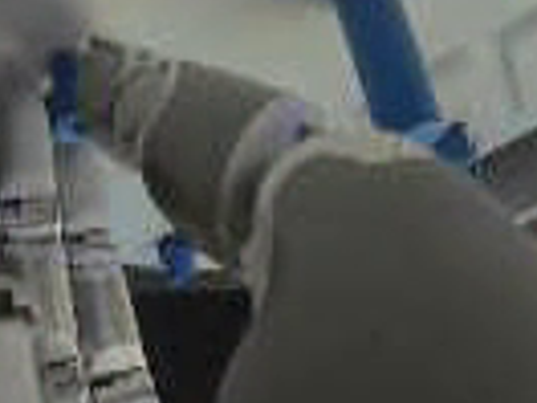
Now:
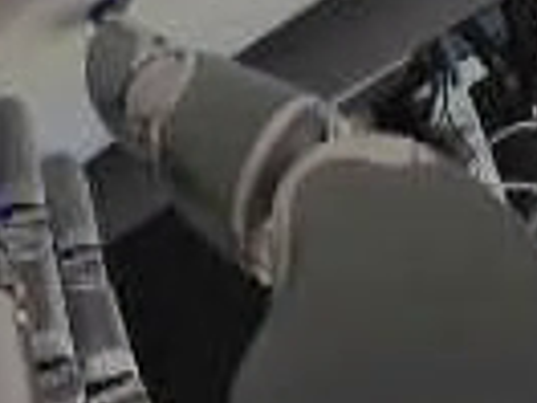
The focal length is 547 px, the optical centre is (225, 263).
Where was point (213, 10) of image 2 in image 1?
out of view
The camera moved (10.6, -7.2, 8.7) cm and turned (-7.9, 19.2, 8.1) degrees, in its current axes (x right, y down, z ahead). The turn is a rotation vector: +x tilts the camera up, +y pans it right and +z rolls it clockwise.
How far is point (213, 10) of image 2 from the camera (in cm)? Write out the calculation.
Match in image 1: out of view, so can't triangulate
Depth ≈ 18.8 cm
